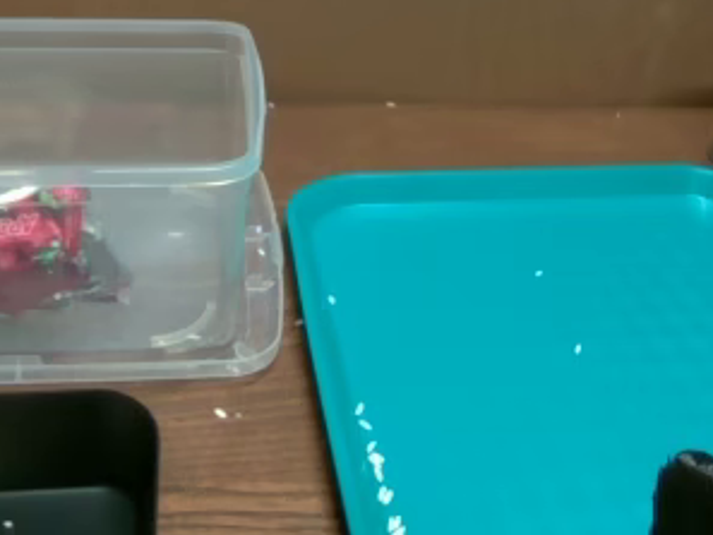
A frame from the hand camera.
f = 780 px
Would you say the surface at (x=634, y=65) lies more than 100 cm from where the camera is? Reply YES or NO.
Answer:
NO
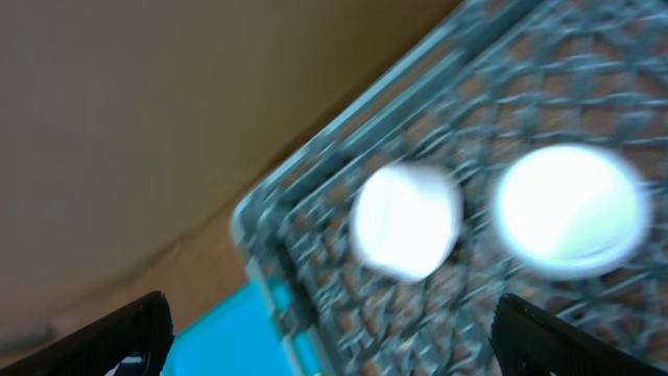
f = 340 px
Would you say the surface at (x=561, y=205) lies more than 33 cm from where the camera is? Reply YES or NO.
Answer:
NO
